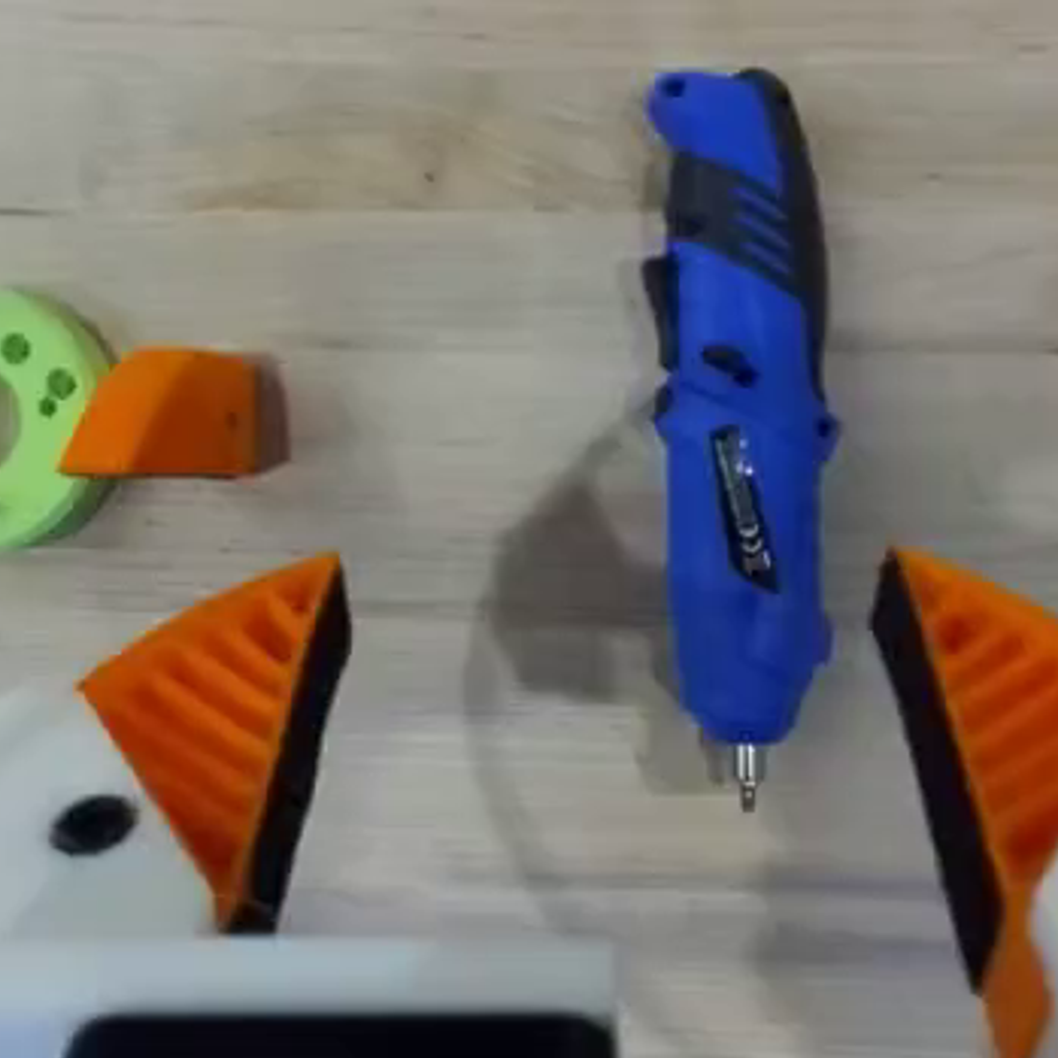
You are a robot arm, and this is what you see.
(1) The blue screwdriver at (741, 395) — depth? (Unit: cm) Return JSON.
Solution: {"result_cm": 32.3}
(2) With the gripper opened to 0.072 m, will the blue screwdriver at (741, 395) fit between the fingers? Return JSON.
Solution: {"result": true}
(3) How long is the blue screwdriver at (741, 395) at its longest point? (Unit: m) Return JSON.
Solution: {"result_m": 0.200}
